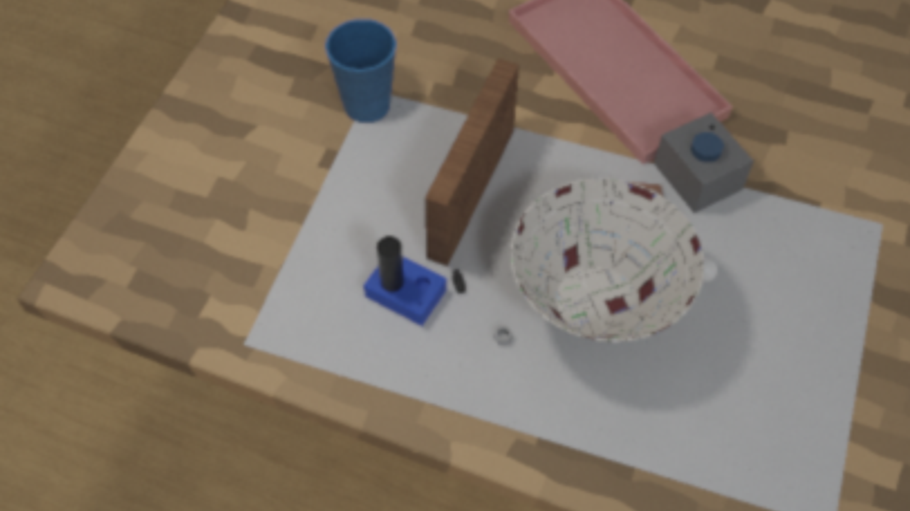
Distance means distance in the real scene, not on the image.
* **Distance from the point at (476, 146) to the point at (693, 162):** 22.5cm
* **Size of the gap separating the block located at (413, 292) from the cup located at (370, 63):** 17.3cm
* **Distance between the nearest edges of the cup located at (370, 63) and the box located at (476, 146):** 10.2cm
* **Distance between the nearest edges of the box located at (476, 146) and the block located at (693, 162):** 15.1cm
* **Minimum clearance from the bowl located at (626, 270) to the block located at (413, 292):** 8.0cm
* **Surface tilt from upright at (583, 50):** 90°
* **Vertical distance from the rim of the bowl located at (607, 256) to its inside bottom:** 8.0cm
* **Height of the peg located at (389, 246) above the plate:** 6.2cm
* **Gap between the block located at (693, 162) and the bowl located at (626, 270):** 7.0cm
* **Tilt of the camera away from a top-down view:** 32°
